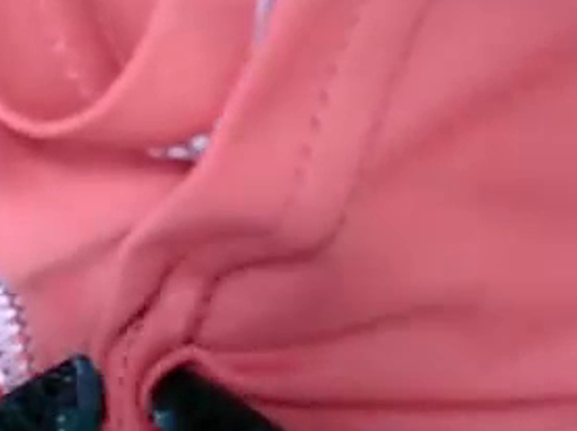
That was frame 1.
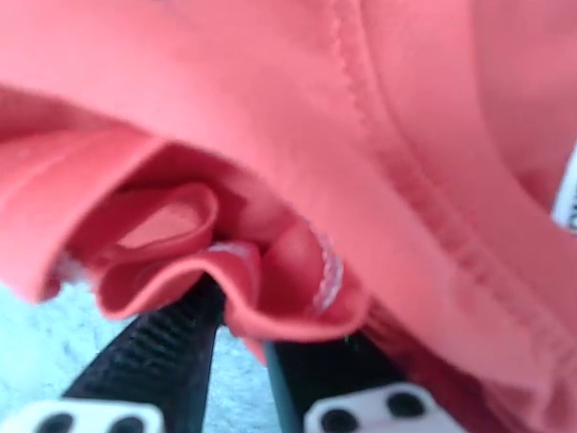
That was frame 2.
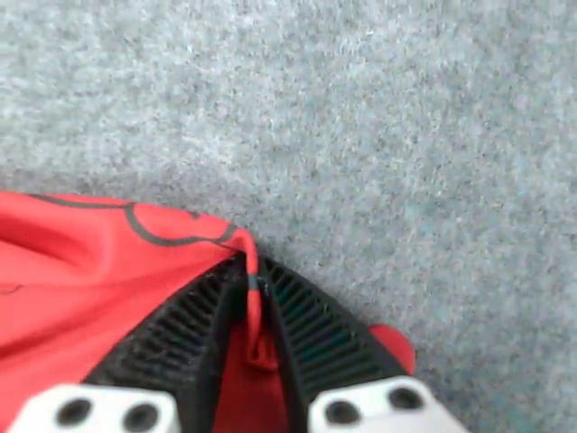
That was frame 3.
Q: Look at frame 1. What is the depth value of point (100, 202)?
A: 11.9 cm
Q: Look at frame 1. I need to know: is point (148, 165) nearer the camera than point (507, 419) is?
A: yes
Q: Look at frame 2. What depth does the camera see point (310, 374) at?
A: 8.7 cm
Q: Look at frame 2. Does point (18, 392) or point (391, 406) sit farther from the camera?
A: point (18, 392)
